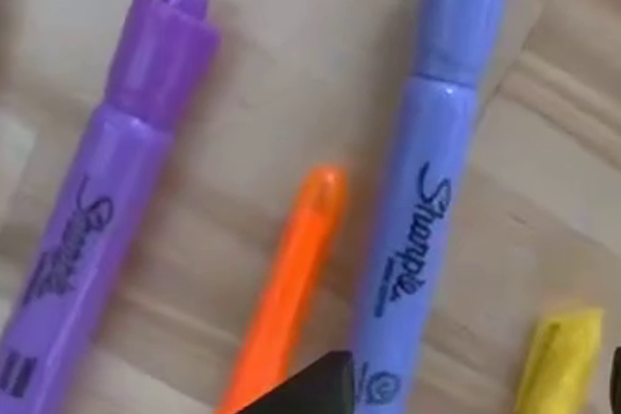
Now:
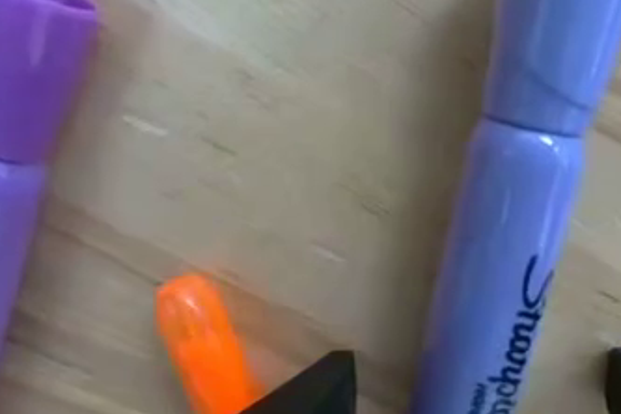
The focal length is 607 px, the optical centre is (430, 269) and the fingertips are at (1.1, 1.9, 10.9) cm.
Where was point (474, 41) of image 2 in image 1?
[405, 30]
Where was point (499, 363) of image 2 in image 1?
[403, 243]
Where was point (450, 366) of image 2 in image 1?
[376, 254]
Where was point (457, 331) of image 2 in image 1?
[384, 227]
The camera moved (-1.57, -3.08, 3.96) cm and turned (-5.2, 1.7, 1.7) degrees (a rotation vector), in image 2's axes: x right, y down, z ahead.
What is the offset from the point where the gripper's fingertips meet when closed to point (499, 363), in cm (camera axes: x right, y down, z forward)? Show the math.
Same point in image 1: (403, 243)
Lens distortion: small
With the camera's turn undone = (403, 243) rotated by (5.2, -1.7, -1.7) degrees = (383, 188)
Shift in y = 188 − 363 = -175 px
Pixels from centre = 188 − 269 = -81 px
Depth = (focal length × move down − pixels from centre × move ahead) ÷ shift = (607 × (-3.08) − (-81) × 3.96) ÷ (-175) = (-1869.56 − (-320.76)) ÷ (-175) = -1548.8 ÷ (-175) = 8.9 cm
Right of the camera = (x − centre x) × depth ÷ focal length = (499 − 430) × 8.9 ÷ 607 = 1.0 cm
Down from the camera = (y − centre y) × depth ÷ focal length = (363 − 269) × 8.9 ÷ 607 = 1.4 cm
From the fingertips = (right, down, depth) − fingertips = (1.0, 1.4, 8.9) − (1.1, 1.9, 10.9) = (-0.1, -0.5, -2.0) cm
Would the fingertips close on that exact spot? maybe
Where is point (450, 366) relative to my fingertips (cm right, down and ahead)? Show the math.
Same point in image 1: (376, 254)
Lens distortion: small
With the camera's turn undone = (376, 254) rotated by (5.2, -1.7, -1.7) degrees = (356, 200)
Shift in y = 200 − 366 = -166 px
Pixels from centre = 200 − 269 = -69 px
Depth = (focal length × move down − pixels from centre × move ahead) ÷ shift = (607 × (-3.08) − (-69) × 3.96) ÷ (-166) = (-1869.56 − (-273.24)) ÷ (-166) = -1596.32 ÷ (-166) = 9.6 cm
Right of the camera = (x − centre x) × depth ÷ focal length = (450 − 430) × 9.6 ÷ 607 = 0.3 cm
Down from the camera = (y − centre y) × depth ÷ focal length = (366 − 269) × 9.6 ÷ 607 = 1.5 cm
From the fingertips = (right, down, depth) − fingertips = (0.3, 1.5, 9.6) − (1.1, 1.9, 10.9) = (-0.8, -0.4, -1.3) cm
Would the fingertips close on that exact spot? yes
